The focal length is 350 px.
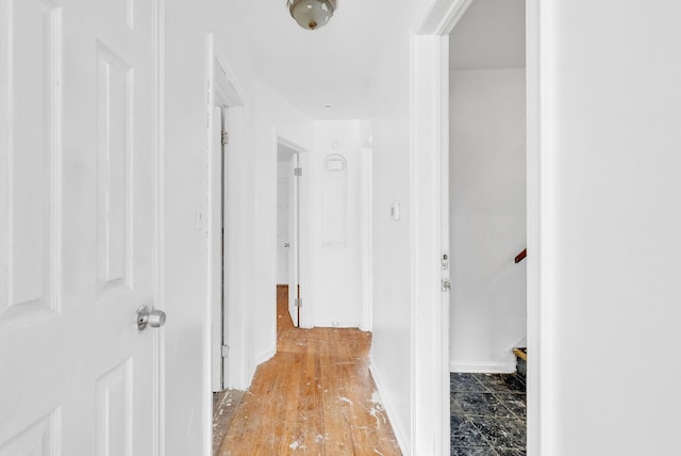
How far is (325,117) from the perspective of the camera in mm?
3898

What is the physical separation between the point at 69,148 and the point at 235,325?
6.37ft

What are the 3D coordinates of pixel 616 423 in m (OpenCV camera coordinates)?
(0.44, 0.31, 0.56)

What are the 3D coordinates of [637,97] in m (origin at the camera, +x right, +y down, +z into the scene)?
(0.44, -0.19, 0.52)

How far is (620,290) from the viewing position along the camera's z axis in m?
0.55

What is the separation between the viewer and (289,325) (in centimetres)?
400

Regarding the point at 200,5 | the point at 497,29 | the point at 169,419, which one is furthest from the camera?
the point at 497,29

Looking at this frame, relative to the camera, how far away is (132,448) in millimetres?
916

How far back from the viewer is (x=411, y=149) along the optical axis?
1.62 metres

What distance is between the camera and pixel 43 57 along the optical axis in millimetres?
619

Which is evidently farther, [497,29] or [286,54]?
[286,54]

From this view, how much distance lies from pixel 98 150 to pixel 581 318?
103 centimetres

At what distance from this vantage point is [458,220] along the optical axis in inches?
112

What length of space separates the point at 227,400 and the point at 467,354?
1832 mm

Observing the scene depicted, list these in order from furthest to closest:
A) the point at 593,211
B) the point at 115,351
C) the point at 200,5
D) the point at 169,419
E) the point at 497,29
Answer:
the point at 497,29 → the point at 200,5 → the point at 169,419 → the point at 115,351 → the point at 593,211

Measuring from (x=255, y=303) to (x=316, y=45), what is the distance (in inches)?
78.6

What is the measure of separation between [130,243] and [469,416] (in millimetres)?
2102

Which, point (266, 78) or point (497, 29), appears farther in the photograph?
point (266, 78)

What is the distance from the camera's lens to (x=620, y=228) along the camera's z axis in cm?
55

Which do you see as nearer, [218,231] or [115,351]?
[115,351]

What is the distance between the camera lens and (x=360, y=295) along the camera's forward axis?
3.92m

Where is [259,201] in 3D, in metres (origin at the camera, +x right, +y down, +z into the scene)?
(-0.69, -0.22, 2.97)

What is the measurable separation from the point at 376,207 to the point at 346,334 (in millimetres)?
1594
